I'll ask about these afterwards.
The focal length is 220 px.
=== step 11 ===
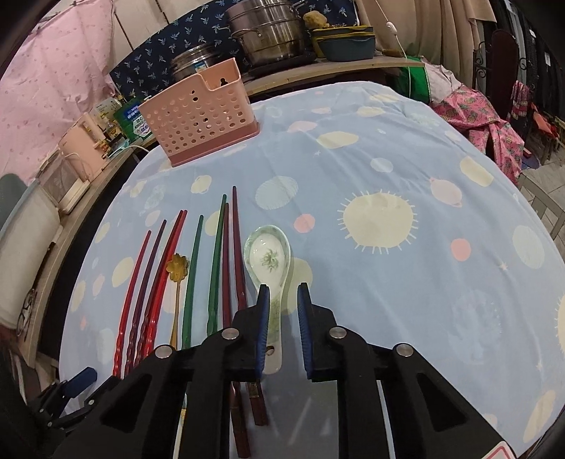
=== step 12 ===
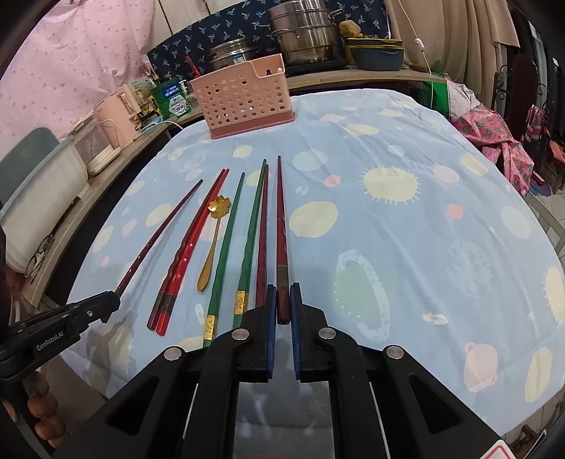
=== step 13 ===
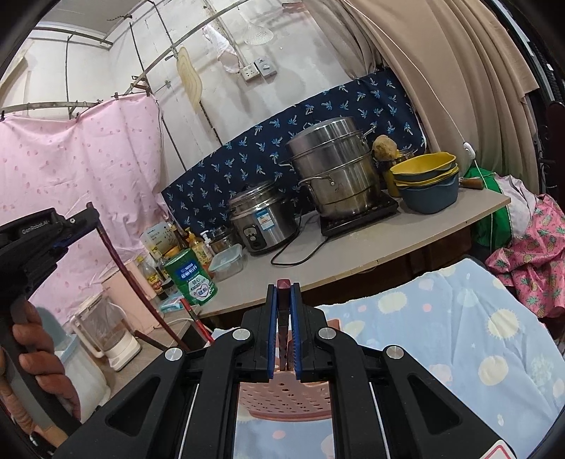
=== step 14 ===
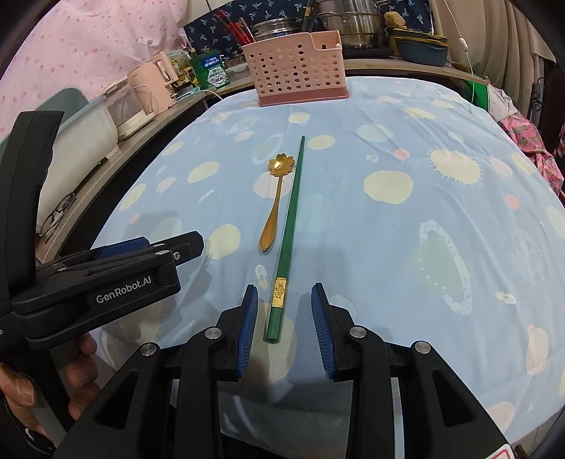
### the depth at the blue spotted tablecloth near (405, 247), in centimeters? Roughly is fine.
Depth: 13 centimeters.

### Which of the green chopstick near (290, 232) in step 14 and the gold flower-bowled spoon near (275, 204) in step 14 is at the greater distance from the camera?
I think the gold flower-bowled spoon.

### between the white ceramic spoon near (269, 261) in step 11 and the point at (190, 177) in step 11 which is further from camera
The point at (190, 177) in step 11 is farther.

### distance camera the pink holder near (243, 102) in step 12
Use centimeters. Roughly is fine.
Estimated at 36 centimeters.

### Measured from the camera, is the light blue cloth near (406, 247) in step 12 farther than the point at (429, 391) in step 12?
yes

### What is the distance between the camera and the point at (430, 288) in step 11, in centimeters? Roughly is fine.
12 centimeters, roughly.

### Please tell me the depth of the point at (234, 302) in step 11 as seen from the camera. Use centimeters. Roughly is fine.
About 16 centimeters.

